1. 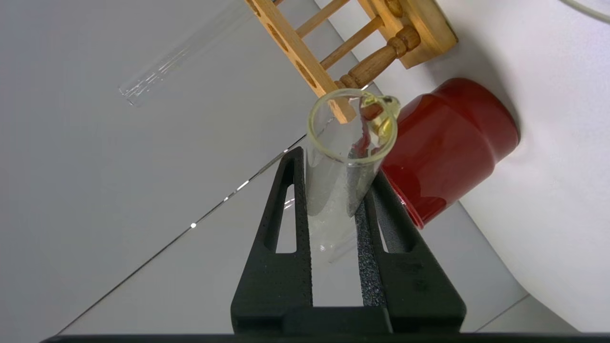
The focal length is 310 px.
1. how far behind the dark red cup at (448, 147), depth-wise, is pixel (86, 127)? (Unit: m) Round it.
0.21
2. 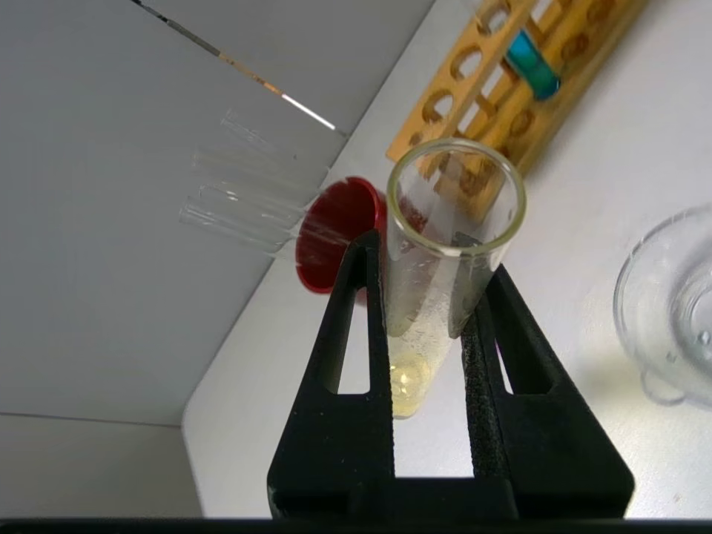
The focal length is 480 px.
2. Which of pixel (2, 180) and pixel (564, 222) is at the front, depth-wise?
pixel (564, 222)
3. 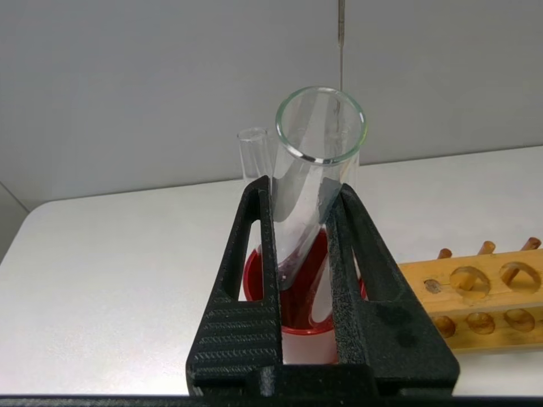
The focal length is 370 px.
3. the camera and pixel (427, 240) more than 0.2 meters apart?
yes
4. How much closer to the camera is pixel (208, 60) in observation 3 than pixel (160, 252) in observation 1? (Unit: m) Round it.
0.11
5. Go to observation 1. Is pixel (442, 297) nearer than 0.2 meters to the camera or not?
yes
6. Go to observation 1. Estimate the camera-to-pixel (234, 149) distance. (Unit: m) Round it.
0.42
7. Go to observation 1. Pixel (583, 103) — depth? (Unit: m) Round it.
0.14
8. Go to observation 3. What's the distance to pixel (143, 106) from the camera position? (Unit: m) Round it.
0.37
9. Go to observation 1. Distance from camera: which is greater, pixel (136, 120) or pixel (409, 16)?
pixel (136, 120)
